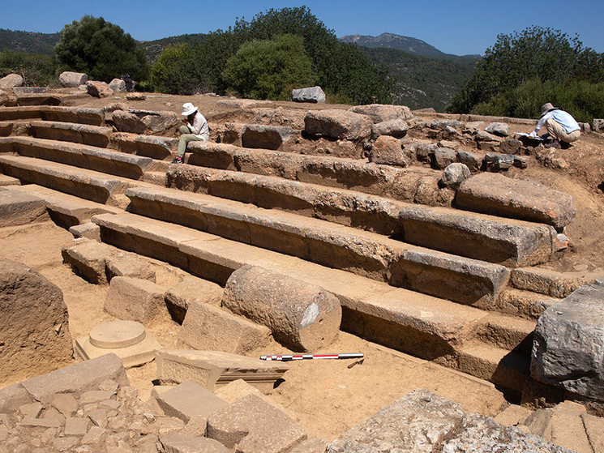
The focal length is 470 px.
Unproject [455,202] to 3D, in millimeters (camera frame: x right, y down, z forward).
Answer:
(1557, -247, 4745)

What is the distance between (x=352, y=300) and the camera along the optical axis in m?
4.07

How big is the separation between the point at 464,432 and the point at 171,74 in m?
28.5

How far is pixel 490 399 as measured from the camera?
3.29 metres

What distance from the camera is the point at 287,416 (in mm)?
2725

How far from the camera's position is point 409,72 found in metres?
77.8

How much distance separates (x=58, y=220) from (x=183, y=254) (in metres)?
3.37

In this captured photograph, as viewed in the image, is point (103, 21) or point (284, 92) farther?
point (103, 21)

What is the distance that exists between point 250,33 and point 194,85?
10448 mm

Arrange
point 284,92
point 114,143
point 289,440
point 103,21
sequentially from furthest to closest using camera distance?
point 103,21, point 284,92, point 114,143, point 289,440

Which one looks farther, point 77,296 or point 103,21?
point 103,21

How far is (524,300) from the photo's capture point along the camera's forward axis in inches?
145

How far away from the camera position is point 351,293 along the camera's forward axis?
417 centimetres

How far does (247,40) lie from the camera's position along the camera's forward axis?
32.4 meters

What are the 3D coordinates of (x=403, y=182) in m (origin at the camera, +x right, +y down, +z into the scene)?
(1.11, -0.48, 5.13)

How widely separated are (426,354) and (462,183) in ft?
5.83

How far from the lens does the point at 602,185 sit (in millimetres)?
5118

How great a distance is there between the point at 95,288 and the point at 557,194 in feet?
16.8

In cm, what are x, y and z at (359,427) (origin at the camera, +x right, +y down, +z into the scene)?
(29, 100, 232)

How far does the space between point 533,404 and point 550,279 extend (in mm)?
1083

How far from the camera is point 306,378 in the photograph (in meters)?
3.66

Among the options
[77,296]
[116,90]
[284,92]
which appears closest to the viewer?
[77,296]

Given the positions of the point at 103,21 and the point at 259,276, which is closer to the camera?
the point at 259,276
